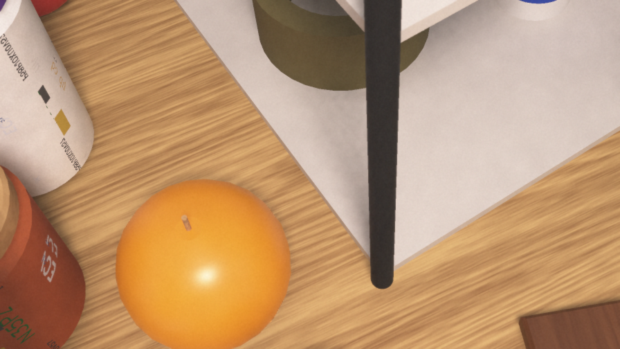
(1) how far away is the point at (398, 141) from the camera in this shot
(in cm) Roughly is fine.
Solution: 47 centimetres
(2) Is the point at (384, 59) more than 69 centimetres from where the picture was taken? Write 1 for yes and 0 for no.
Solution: 0
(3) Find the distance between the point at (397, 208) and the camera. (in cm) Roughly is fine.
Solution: 45 centimetres
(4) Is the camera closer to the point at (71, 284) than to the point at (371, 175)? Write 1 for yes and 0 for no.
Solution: 0
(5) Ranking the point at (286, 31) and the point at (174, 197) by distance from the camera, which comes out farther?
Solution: the point at (286, 31)
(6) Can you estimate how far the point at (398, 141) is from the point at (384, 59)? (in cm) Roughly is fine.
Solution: 20 centimetres
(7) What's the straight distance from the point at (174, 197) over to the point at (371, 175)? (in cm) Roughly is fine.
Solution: 10 centimetres
